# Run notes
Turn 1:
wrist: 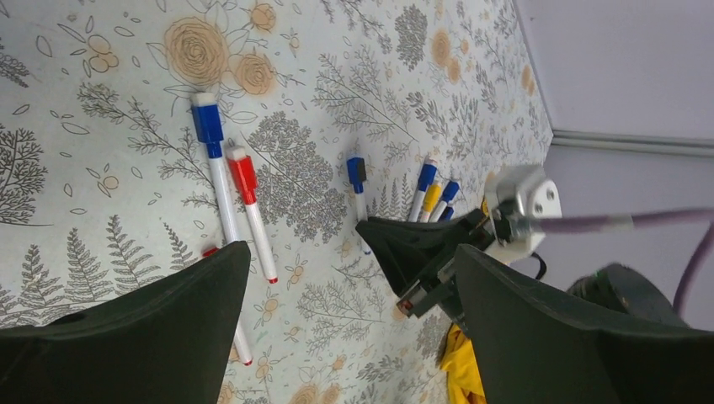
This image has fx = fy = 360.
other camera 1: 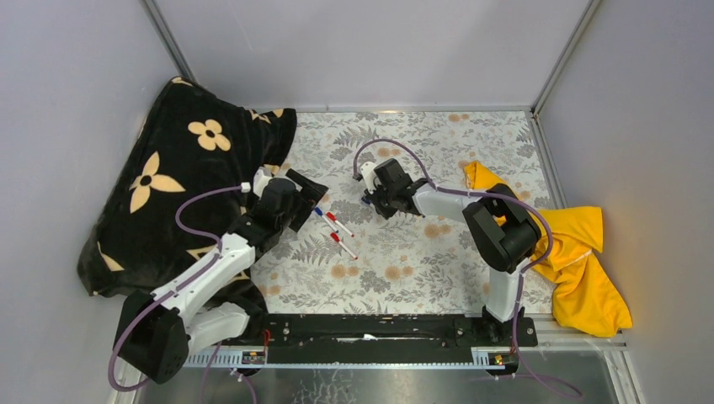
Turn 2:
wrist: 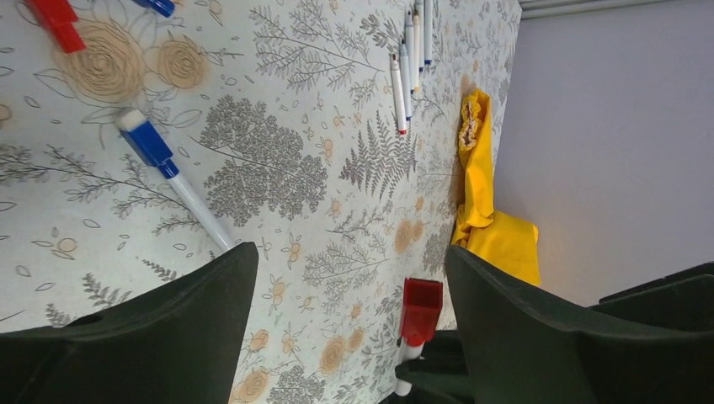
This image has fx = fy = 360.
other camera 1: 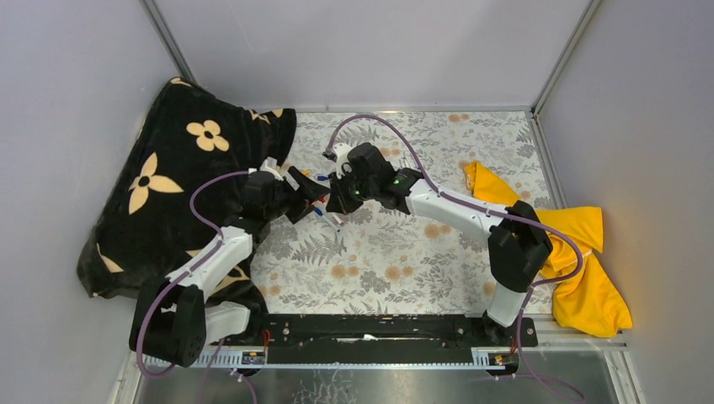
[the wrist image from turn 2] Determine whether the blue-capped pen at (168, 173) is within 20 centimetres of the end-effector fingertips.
Yes

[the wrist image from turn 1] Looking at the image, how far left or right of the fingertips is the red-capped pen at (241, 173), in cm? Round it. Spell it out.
Left eight centimetres

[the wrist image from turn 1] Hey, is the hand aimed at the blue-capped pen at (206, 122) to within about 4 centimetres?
No

